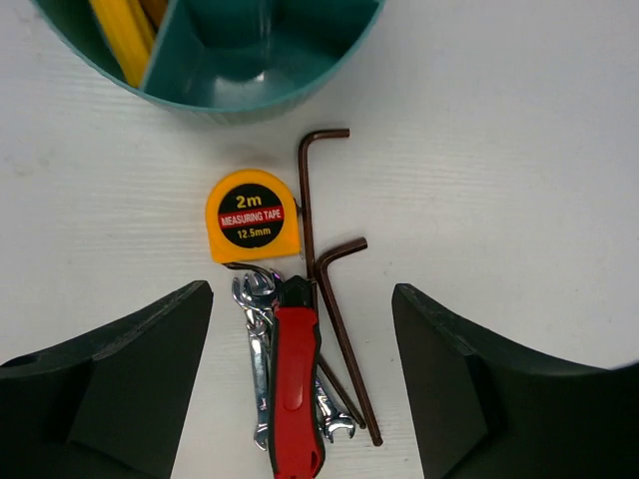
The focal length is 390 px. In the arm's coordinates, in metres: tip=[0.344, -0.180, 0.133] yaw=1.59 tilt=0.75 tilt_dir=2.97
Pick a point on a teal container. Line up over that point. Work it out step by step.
Teal container: pixel (251, 95)
Spot straight below the gripper: (279, 248)
Offset right in the picture ≈ -0.016 m
Offset up in the picture ≈ 0.095 m
Picture right, in the arm's axes = (cos(yaw), sin(yaw)) = (cos(1.59), sin(1.59)) = (-0.019, 1.000)
Picture up, in the arm's axes = (-sin(yaw), cos(yaw)) = (-1.000, -0.019)
Move = offset right × picture right + offset up × picture up = -0.016 × (-0.019, 1.000) + 0.095 × (-1.000, -0.019) = (-0.095, -0.018) m
Goal = tip + move = (0.344, -0.180) + (-0.095, -0.018) = (0.249, -0.198) m
Distance to move = √((-0.095)² + (-0.018)²) = 0.097 m
Already lined up (within 0.02 m)? 0.097 ≥ 0.02, so no
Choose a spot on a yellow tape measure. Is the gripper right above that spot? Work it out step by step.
Yellow tape measure: pixel (252, 216)
Spot straight below the gripper: (279, 248)
Offset right in the picture ≈ -0.017 m
Offset up in the picture ≈ 0.021 m
Picture right, in the arm's axes = (cos(yaw), sin(yaw)) = (cos(1.59), sin(1.59)) = (-0.019, 1.000)
Picture up, in the arm's axes = (-sin(yaw), cos(yaw)) = (-1.000, -0.019)
Move = offset right × picture right + offset up × picture up = -0.017 × (-0.019, 1.000) + 0.021 × (-1.000, -0.019) = (-0.021, -0.017) m
Goal = tip + move = (0.344, -0.180) + (-0.021, -0.017) = (0.323, -0.197) m
Distance to move = √((-0.021)² + (-0.017)²) = 0.027 m
Lined up (within 0.02 m)? 0.027 ≥ 0.02, so no
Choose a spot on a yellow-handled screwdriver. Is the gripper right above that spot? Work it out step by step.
Yellow-handled screwdriver: pixel (121, 34)
Spot straight below the gripper: (279, 248)
Offset right in the picture ≈ -0.069 m
Offset up in the picture ≈ 0.100 m
Picture right, in the arm's axes = (cos(yaw), sin(yaw)) = (cos(1.59), sin(1.59)) = (-0.019, 1.000)
Picture up, in the arm's axes = (-sin(yaw), cos(yaw)) = (-1.000, -0.019)
Move = offset right × picture right + offset up × picture up = -0.069 × (-0.019, 1.000) + 0.100 × (-1.000, -0.019) = (-0.099, -0.071) m
Goal = tip + move = (0.344, -0.180) + (-0.099, -0.071) = (0.245, -0.251) m
Distance to move = √((-0.099)² + (-0.071)²) = 0.122 m
Lined up (within 0.02 m)? 0.122 ≥ 0.02, so no
